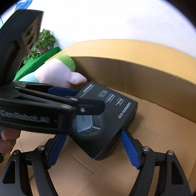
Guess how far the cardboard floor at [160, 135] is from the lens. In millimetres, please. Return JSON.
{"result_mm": 123}
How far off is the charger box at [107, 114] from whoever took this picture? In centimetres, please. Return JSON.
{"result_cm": 12.9}
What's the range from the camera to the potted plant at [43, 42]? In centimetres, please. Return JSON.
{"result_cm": 79.5}
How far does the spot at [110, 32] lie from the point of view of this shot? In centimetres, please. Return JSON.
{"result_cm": 58.6}
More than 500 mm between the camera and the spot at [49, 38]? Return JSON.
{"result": true}
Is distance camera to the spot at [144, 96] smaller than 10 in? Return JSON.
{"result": true}
